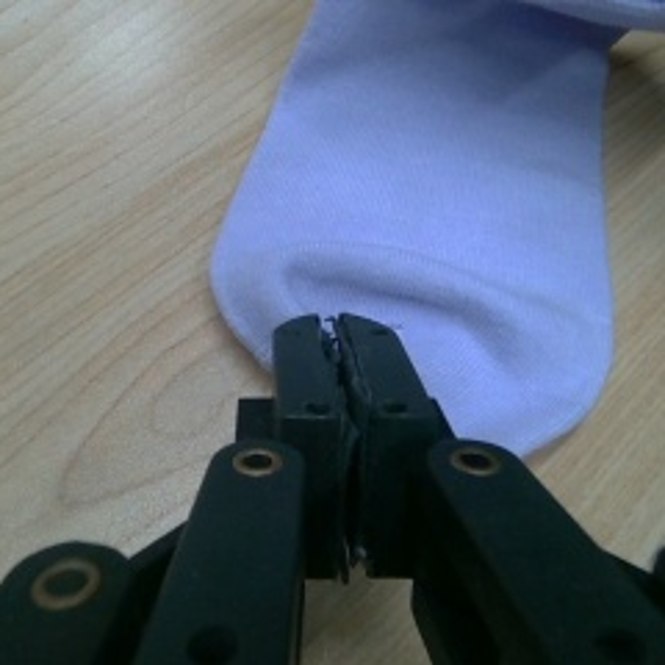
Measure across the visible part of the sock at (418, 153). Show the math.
Real size ≈ 8.1 cm
Edges: (278, 103), (602, 220)
Size in pixels = √((602 − 278)² + (220 − 103)²) = 344 px
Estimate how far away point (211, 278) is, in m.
0.12
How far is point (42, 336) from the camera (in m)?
0.12
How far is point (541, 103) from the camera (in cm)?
15.0
